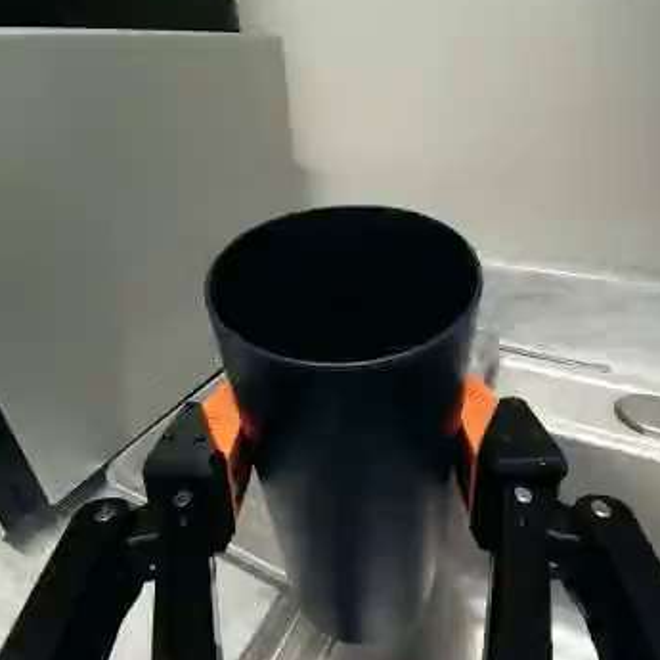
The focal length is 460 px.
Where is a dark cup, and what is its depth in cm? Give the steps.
Location: (341, 308)
Edge pixels: (295, 592), (356, 207)
Apparent span = sqrt((356 - 295)**2 + (592 - 207)**2) = 390 px
Physical span ~ 13.9 cm
Depth = focal length * physical span / apparent span = 460 * 13.9 / 390 = 16.4 cm
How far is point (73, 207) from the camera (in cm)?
29.3
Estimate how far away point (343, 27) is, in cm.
48.1
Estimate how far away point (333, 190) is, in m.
0.570
